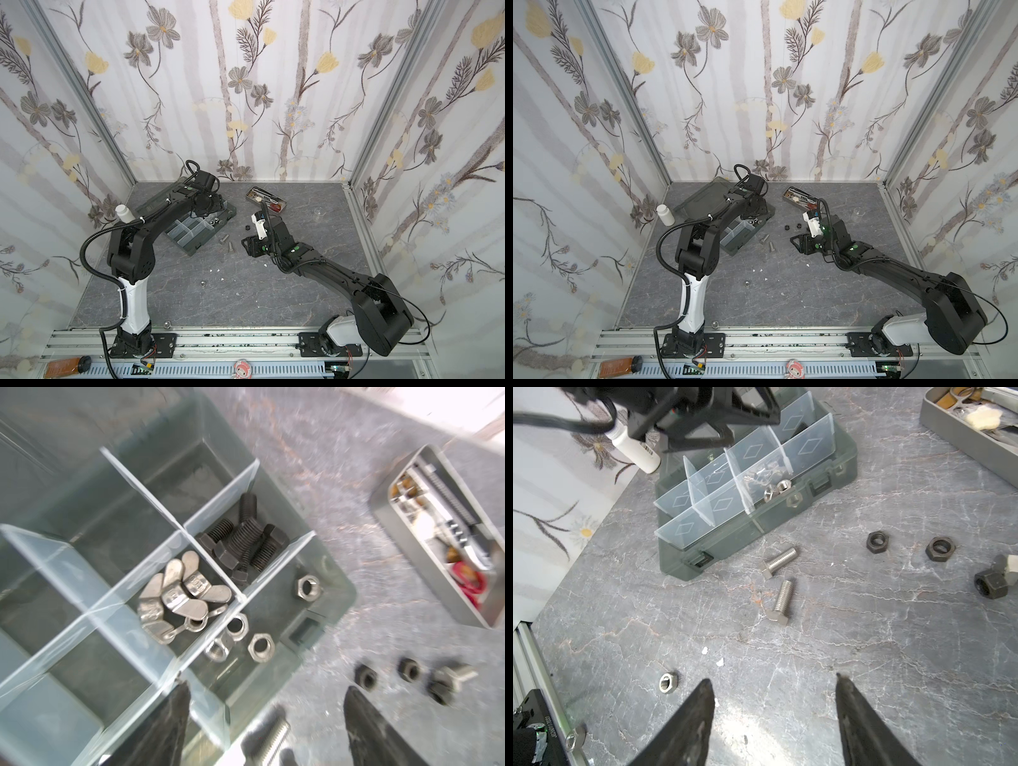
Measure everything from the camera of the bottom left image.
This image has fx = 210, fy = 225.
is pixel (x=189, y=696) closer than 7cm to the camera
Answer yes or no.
No.
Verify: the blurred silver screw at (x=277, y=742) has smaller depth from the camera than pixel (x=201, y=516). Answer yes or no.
No.
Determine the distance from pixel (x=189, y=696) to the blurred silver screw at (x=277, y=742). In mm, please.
Approximately 141mm.
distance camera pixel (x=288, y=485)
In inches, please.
Approximately 8.6in.
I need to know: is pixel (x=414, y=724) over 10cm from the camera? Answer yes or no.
Yes.
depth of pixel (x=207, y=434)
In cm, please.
Approximately 18.6cm.
